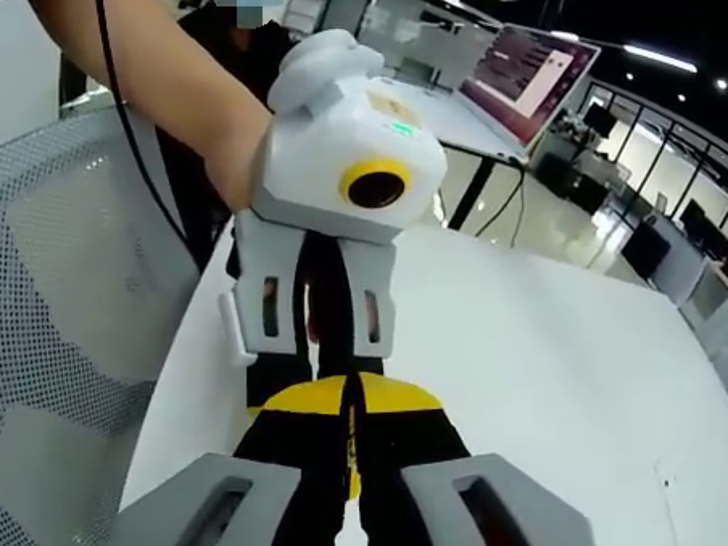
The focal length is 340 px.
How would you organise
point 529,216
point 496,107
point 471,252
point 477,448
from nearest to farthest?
point 477,448 < point 471,252 < point 496,107 < point 529,216

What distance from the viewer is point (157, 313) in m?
0.247

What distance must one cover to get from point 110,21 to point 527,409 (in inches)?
19.54

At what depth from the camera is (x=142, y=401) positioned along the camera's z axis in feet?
0.713

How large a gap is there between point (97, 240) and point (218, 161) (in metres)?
0.105

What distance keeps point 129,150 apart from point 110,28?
0.311 feet

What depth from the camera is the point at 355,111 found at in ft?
0.355

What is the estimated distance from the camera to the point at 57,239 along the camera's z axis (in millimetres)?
143

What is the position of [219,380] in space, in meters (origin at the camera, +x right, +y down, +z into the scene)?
(-0.109, 0.086, 0.239)

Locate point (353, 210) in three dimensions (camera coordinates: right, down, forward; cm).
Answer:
(-0.4, -2.5, 13.6)

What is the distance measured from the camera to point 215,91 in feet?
0.569

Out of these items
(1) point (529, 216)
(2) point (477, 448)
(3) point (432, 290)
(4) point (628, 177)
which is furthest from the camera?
(4) point (628, 177)

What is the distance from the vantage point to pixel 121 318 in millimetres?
206

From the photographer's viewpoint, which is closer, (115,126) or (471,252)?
(115,126)

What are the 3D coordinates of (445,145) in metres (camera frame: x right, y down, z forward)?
(0.122, -0.183, 0.467)

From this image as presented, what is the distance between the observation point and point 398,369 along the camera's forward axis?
310 millimetres

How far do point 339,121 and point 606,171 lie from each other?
558.8 cm

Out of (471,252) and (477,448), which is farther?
(471,252)

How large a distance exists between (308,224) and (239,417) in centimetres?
16.3

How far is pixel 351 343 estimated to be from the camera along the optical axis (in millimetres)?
152

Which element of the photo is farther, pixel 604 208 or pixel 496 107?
pixel 604 208

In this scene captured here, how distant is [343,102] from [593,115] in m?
5.158

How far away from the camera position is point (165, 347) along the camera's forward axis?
0.254m
